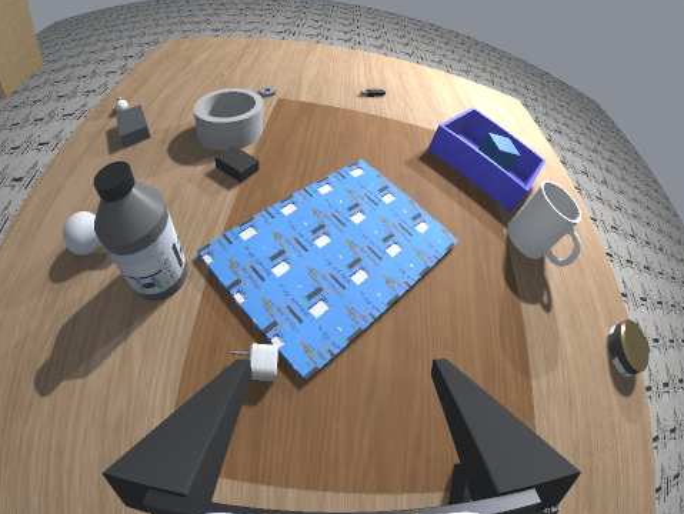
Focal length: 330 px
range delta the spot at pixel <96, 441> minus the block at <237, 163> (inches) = -7.1
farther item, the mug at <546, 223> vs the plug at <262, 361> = mug
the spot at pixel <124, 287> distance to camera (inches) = 11.1
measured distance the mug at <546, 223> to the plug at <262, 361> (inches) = 14.7
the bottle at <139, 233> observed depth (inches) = 8.3
